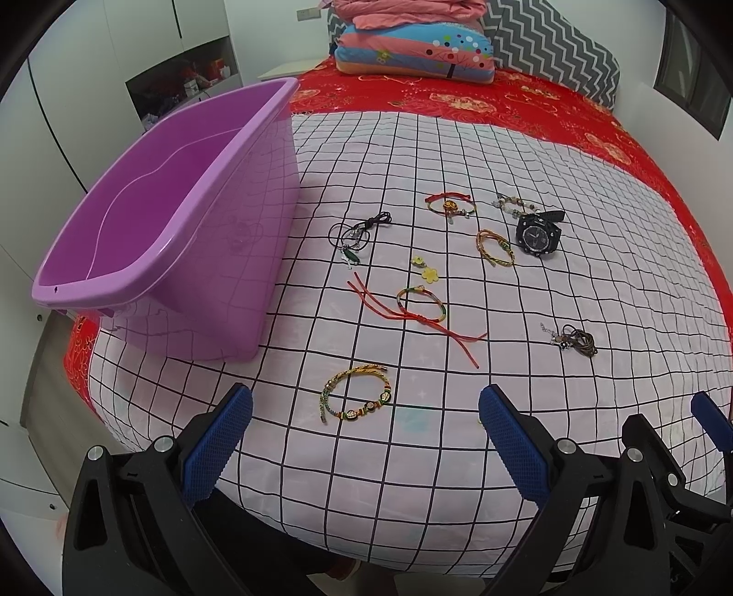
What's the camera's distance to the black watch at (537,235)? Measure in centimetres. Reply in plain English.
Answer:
The camera depth at the black watch at (537,235) is 32.1 centimetres.
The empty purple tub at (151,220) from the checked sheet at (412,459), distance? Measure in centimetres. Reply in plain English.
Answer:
The actual distance between the empty purple tub at (151,220) and the checked sheet at (412,459) is close to 45.1 centimetres.
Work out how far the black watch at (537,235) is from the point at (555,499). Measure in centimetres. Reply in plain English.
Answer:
Between the black watch at (537,235) and the point at (555,499), the distance is 36.2 centimetres.
